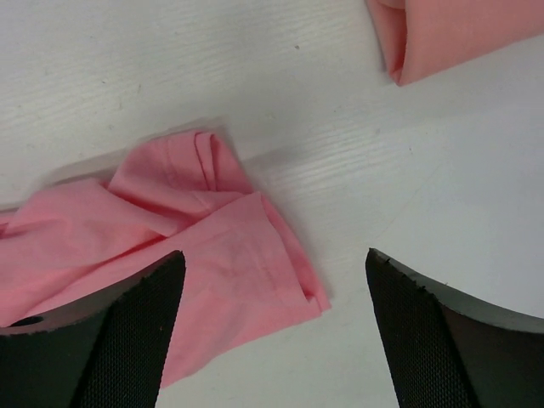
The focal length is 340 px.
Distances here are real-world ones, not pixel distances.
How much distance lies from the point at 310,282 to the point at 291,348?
80 mm

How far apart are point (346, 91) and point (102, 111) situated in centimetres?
14.1

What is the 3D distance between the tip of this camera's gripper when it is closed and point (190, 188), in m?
0.082

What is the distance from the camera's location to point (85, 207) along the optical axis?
186mm

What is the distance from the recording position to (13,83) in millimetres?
179

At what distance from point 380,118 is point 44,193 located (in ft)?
0.674

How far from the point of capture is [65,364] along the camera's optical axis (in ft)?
0.207

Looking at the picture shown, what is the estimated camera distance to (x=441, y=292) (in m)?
0.098

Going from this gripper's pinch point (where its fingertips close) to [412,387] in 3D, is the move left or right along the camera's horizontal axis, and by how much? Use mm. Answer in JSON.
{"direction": "right", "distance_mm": 40}

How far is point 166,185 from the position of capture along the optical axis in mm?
194

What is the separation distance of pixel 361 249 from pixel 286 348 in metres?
0.111

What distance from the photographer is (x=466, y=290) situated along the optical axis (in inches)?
10.81

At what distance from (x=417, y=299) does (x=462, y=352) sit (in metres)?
0.024

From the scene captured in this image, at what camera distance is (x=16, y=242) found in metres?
0.198

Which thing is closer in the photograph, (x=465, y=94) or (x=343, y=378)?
(x=465, y=94)

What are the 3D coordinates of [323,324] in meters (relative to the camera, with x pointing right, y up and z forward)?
(0.037, -0.095, 0.277)

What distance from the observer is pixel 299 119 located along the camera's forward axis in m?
0.201

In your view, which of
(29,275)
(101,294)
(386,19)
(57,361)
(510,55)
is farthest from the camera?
(29,275)

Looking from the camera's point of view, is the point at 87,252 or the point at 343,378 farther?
the point at 343,378

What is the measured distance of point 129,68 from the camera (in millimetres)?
181

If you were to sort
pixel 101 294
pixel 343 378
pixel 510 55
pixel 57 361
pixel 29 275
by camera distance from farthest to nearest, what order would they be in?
pixel 343 378 → pixel 29 275 → pixel 510 55 → pixel 101 294 → pixel 57 361

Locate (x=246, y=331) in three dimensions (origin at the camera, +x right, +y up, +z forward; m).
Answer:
(-0.026, -0.098, 0.268)

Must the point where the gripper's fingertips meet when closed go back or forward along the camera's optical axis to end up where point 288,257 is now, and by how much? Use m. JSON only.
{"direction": "forward", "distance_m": 0.073}

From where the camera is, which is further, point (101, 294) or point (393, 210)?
point (393, 210)

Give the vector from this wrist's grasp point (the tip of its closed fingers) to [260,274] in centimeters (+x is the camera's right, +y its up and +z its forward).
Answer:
(-1.1, -2.5, 7.2)

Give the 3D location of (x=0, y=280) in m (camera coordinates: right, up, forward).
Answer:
(-0.191, -0.049, 0.226)

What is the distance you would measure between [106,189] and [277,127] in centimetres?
10.9
